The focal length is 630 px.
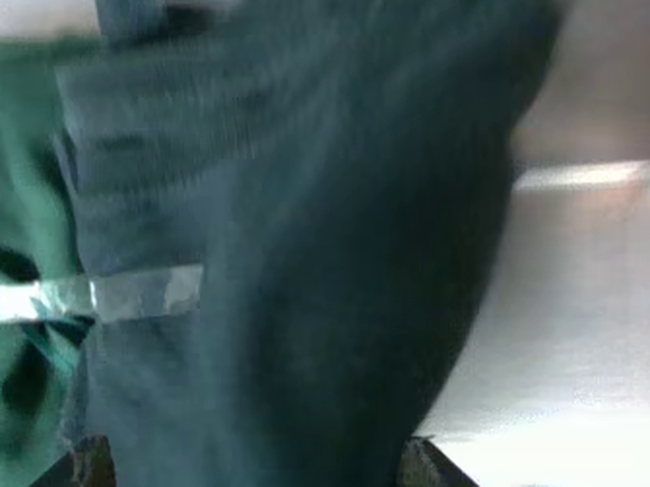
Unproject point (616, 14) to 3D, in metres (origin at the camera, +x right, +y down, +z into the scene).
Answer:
(0.086, -0.068, 0.198)

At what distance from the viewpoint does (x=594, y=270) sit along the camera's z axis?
0.20 m

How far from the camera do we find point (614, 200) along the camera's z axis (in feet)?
0.65

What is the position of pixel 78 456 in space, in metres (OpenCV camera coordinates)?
(-0.033, 0.028, 0.079)

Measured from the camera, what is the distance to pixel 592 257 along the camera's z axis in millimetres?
200

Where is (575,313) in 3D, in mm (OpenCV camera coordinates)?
(76, 22, 202)

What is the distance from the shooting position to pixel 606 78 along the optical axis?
0.654 feet

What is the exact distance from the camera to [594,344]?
200mm

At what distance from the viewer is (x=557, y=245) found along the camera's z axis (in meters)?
0.20

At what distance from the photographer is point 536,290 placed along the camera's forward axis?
207 millimetres

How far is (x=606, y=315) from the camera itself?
0.20 meters

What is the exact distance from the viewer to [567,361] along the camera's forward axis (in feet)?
0.67
